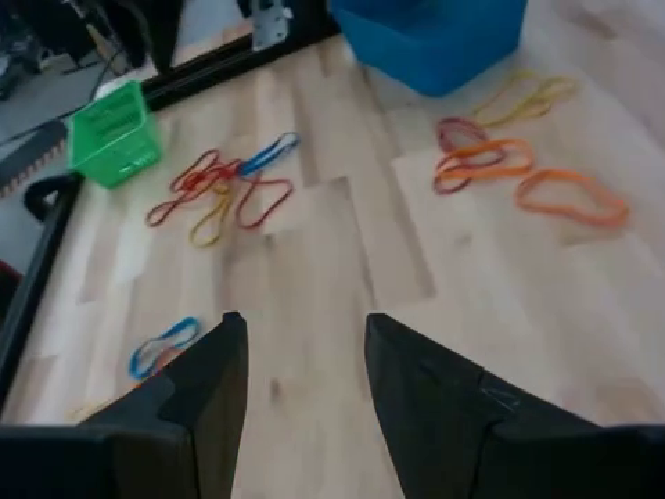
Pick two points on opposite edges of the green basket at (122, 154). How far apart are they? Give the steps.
True span ~ 12.2 cm
Opposite edges: (71, 162), (151, 116)
Span in the image = sqrt((151 - 71)**2 + (162 - 116)**2) = 92 px
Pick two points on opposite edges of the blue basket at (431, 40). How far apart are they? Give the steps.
True span ~ 17.1 cm
Opposite edges: (352, 48), (516, 48)
Span in the image = 516 - 352 = 164 px
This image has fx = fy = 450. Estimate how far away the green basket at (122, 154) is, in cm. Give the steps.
Distance = focal length * true span / span in the image = 450 * 12.2 / 92 = 59.7 cm
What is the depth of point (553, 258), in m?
0.300
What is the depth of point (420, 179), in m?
0.389
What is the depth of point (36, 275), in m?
0.511
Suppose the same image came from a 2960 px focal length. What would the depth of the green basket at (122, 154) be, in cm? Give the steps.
Distance = focal length * true span / span in the image = 2960 * 12.2 / 92 = 392.5 cm
